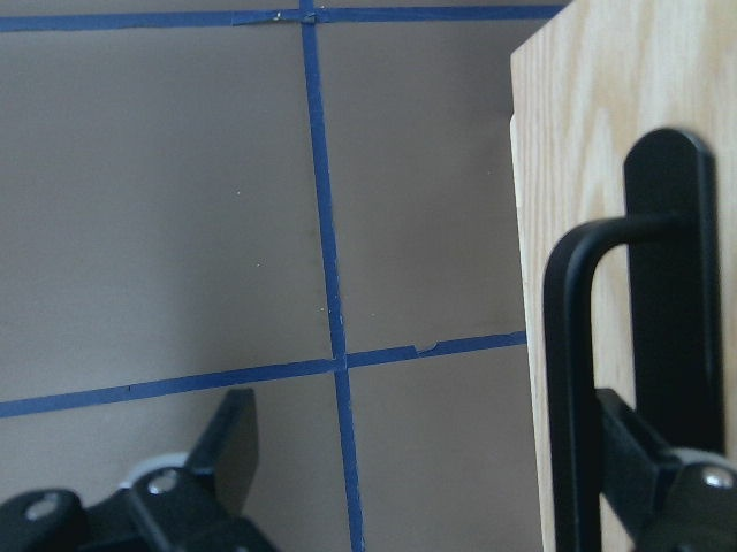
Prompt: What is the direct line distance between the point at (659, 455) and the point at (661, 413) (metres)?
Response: A straight line from the point at (659, 455) to the point at (661, 413) would be 0.084 metres long.

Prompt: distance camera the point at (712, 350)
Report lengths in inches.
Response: The distance from the camera to the point at (712, 350) is 6.5 inches.

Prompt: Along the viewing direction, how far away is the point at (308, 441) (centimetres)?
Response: The camera sees the point at (308, 441) at a depth of 36.8 centimetres.

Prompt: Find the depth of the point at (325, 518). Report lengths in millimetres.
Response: Looking through the camera, the point at (325, 518) is about 372 millimetres away.

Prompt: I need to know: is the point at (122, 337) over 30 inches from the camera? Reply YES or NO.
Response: NO

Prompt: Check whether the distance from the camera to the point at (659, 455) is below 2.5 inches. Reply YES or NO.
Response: NO

